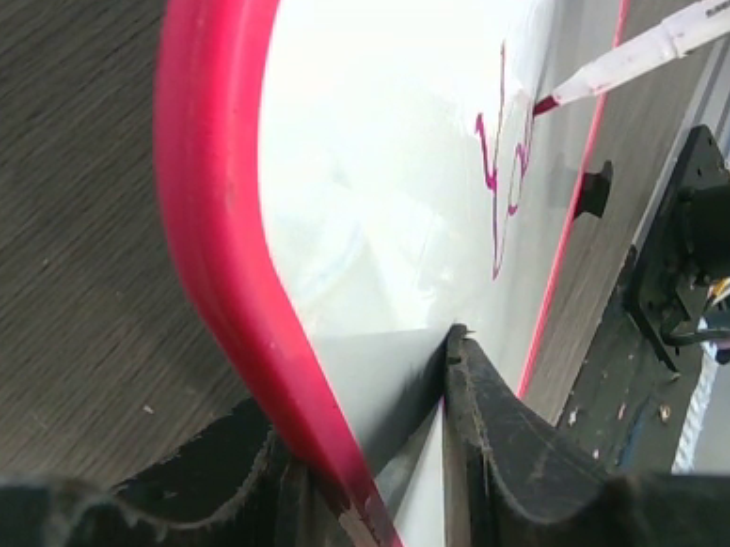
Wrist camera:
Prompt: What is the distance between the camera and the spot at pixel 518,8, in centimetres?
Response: 14.4 cm

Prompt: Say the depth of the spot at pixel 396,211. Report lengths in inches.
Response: 4.0 in

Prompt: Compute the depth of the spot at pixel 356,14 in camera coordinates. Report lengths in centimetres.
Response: 7.6 cm

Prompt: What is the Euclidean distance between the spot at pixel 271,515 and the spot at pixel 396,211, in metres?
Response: 0.044 m

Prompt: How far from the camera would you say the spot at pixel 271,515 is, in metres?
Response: 0.078 m

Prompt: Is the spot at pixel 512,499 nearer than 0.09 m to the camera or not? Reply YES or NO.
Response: YES

